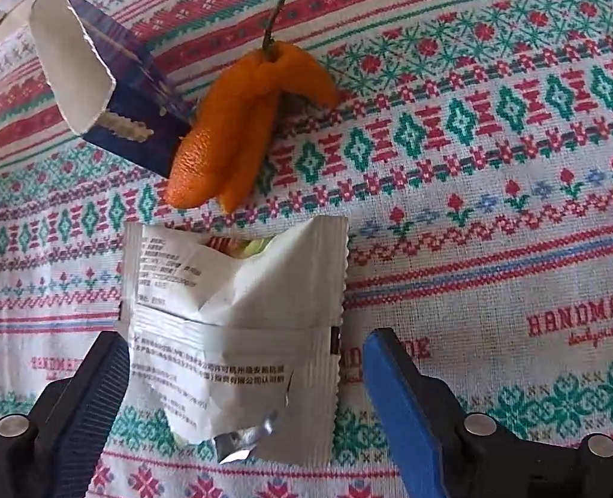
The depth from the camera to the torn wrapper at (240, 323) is 4.3 in.
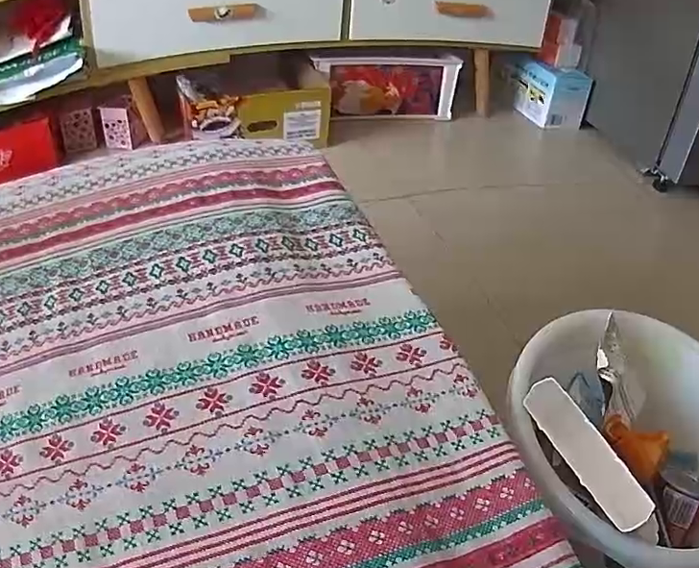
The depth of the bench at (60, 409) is 11.0 in.
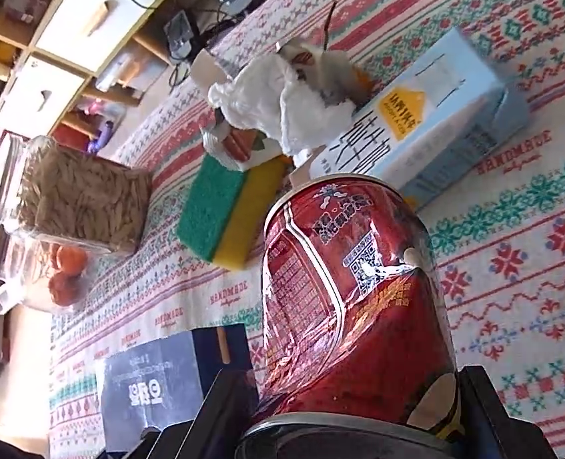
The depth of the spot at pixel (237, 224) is 12.7 in.
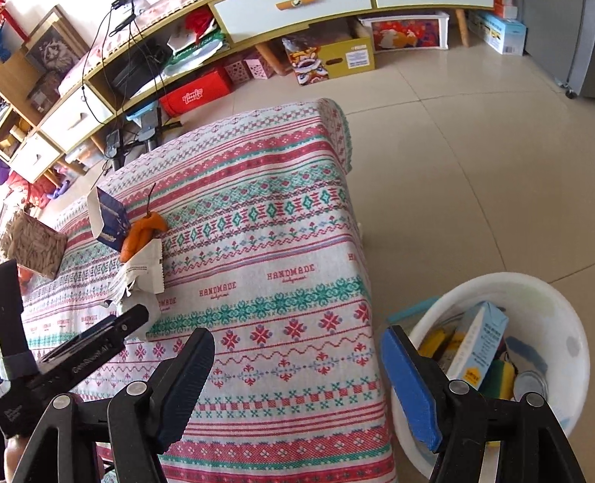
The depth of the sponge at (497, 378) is 7.8 in.
